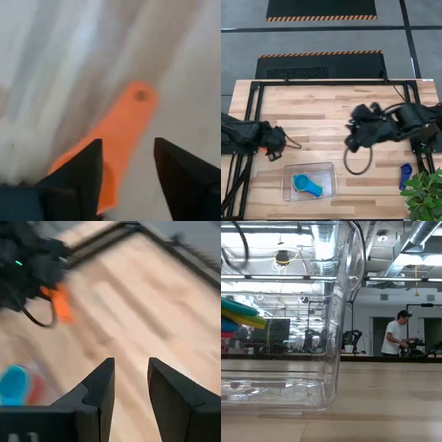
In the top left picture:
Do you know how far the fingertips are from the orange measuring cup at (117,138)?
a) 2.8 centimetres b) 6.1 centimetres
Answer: b) 6.1 centimetres
